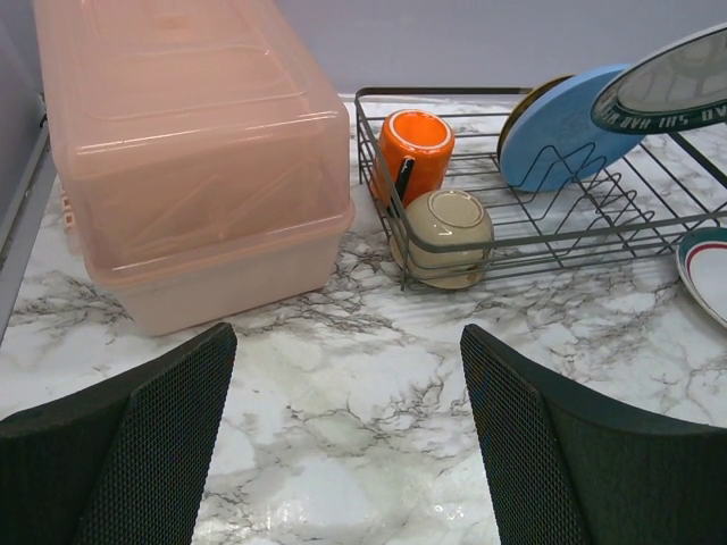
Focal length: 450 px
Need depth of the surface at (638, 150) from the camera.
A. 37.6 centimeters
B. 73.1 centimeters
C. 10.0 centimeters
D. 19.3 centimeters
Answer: B.
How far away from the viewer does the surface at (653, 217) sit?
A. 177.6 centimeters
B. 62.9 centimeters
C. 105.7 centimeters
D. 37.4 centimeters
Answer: B.
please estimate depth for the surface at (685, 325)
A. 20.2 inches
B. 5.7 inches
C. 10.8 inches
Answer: A.
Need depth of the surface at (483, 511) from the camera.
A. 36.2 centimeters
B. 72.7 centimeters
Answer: A.
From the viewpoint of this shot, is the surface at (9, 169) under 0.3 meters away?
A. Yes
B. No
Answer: B.
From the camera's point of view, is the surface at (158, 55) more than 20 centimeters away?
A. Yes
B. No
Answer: A.
